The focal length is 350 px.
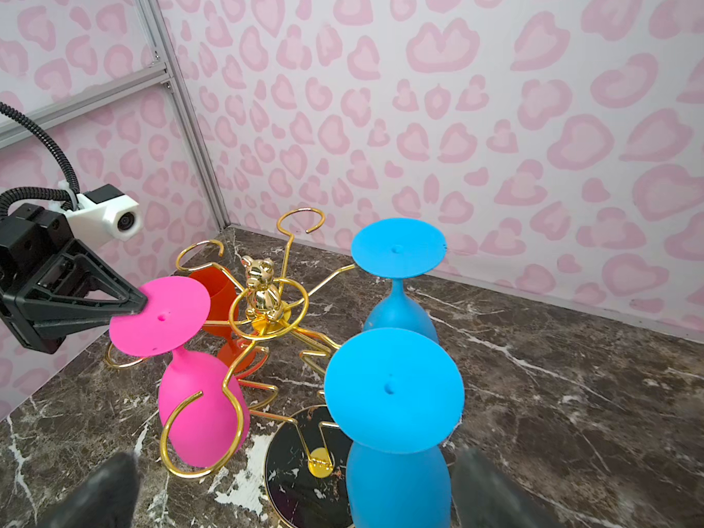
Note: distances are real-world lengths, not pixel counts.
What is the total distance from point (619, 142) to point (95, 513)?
0.646m

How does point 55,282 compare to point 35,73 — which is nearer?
point 55,282

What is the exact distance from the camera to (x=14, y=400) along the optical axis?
59.6 cm

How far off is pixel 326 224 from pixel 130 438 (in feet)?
1.857

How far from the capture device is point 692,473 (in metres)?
0.455

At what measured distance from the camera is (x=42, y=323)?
0.224 metres

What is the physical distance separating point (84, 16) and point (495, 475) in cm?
89.2

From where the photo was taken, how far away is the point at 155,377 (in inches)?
22.94

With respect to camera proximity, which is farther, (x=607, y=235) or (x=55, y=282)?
(x=607, y=235)

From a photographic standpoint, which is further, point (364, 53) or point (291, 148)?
point (291, 148)

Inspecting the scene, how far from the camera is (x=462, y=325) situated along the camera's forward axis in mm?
633

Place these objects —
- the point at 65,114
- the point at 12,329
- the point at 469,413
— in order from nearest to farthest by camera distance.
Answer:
the point at 12,329 → the point at 469,413 → the point at 65,114

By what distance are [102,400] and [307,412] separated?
15.18 inches

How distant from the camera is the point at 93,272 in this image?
0.825ft

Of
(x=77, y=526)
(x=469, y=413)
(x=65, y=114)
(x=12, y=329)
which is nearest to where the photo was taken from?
(x=77, y=526)

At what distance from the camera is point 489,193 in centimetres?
63.7

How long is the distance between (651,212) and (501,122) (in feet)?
0.750

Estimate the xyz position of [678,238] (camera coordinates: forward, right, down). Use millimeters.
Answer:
(564, 440, -31)

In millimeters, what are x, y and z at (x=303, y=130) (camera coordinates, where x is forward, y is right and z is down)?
(721, -105, -258)

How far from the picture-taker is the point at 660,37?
18.24 inches

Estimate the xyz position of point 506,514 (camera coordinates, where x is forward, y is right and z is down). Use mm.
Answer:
(78, 31, 49)

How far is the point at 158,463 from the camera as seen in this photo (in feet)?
1.538

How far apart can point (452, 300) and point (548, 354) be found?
0.161m
